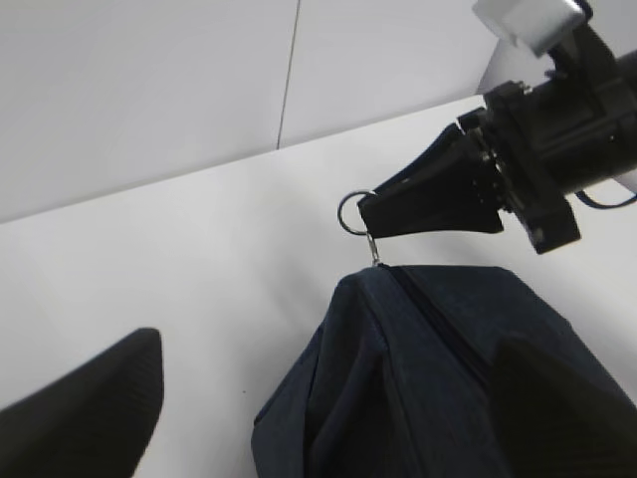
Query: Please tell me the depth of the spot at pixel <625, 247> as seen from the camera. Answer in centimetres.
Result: 59.7 centimetres
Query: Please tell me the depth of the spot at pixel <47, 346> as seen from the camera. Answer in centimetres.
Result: 36.8 centimetres
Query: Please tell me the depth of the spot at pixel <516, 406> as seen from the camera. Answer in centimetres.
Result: 10.5 centimetres
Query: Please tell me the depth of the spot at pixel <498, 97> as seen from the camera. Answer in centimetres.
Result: 24.9 centimetres
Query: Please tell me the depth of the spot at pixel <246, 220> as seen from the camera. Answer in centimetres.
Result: 50.8 centimetres
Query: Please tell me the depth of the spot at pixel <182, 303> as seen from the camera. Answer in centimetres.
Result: 41.8 centimetres
